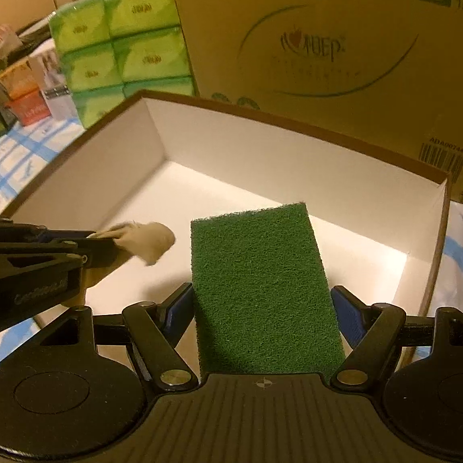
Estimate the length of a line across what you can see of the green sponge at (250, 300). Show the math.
Actual size ≈ 6.0 cm
Edges: (195, 309), (328, 288)
Size in pixels = √((328 − 195)² + (309 − 288)²) = 135 px
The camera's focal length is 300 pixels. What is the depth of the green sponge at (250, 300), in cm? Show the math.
Depth = focal length × actual size ÷ size in pixels = 300 × 6.0 ÷ 135 = 13.3 cm
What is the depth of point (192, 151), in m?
0.354
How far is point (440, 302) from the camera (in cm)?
24.6
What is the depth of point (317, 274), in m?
0.135
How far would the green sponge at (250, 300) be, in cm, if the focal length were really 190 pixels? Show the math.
Depth = focal length × actual size ÷ size in pixels = 190 × 6.0 ÷ 135 = 8.4 cm
